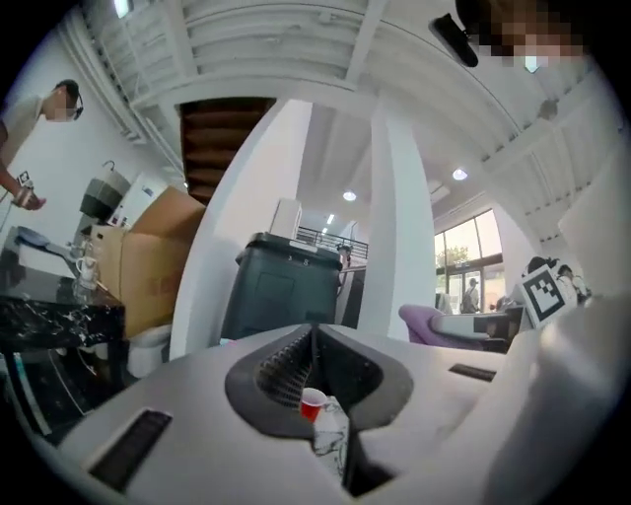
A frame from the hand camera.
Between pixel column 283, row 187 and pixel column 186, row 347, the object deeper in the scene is pixel column 283, row 187.
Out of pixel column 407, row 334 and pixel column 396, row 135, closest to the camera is pixel column 407, row 334.
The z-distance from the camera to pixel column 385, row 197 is 63.1 cm.
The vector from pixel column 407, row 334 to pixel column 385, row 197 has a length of 57.5 cm.
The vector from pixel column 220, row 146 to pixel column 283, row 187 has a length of 102.5 cm.
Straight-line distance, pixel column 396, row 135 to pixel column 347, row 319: 118.2 cm.
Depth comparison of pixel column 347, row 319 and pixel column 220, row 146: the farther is pixel column 220, row 146.
